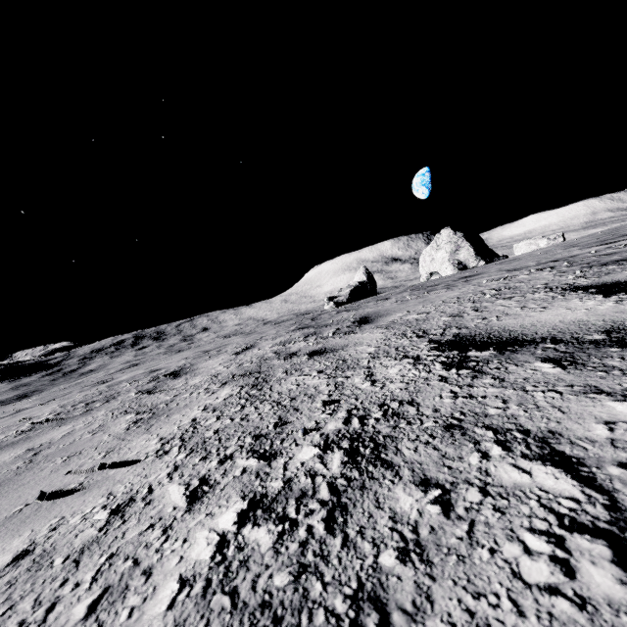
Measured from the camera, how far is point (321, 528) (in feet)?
2.23

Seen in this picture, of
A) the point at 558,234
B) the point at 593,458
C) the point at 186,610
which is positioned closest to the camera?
the point at 186,610

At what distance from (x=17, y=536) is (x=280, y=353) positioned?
238 centimetres

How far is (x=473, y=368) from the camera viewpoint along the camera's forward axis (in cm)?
130

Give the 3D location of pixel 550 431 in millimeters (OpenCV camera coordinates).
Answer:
(578, 288, 766)

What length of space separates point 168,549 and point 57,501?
86 centimetres

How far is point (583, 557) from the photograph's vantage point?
0.46m

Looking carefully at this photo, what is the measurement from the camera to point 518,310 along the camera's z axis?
2.04 meters

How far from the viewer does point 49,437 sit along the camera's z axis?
8.39 ft

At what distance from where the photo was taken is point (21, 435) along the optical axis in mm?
2988

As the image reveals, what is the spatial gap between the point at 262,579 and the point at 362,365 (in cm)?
134

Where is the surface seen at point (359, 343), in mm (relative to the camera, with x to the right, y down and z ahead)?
(373, 244, 2564)

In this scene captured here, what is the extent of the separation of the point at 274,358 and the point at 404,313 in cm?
150

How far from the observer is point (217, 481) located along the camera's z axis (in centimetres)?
103

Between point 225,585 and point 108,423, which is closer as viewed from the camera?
point 225,585

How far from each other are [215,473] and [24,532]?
0.69m

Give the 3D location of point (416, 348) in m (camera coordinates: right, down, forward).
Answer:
(0.62, 0.21, 1.88)

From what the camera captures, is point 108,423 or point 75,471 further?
point 108,423

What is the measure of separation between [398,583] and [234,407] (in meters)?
1.45

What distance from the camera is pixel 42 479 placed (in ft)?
5.23

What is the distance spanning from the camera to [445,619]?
17.3 inches

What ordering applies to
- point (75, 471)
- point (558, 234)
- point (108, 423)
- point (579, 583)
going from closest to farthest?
point (579, 583), point (75, 471), point (108, 423), point (558, 234)

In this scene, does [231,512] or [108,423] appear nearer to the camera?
[231,512]
